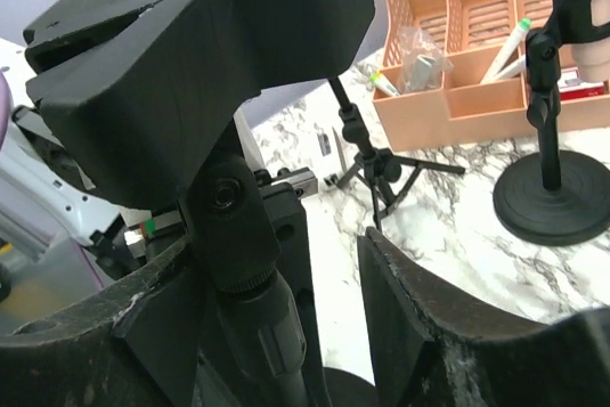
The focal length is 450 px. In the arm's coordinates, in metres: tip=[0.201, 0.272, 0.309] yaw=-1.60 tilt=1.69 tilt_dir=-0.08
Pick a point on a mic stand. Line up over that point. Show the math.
Mic stand: at (555, 197)
Going straight down, the gripper lands: below the image
Gap right in the image ≈ 0.156 m
Gap up in the image ≈ 0.203 m
Image right, in the arm's axes = (cos(yaw), sin(yaw)) = (cos(-1.60), sin(-1.60)) = (-0.029, -1.000)
Image up, in the arm's axes = (-sin(yaw), cos(yaw)) = (1.000, -0.029)
Move = gap right × image right + gap up × image up = 0.156 × (-0.029, -1.000) + 0.203 × (1.000, -0.029) = (0.198, -0.162) m
Target = tip + move = (0.201, 0.272) + (0.198, -0.162) = (0.399, 0.110) m
Length of the move = √(0.198² + (-0.162)²) = 0.256 m
Already lined up (within 0.02 m)? 0.256 ≥ 0.02, so no
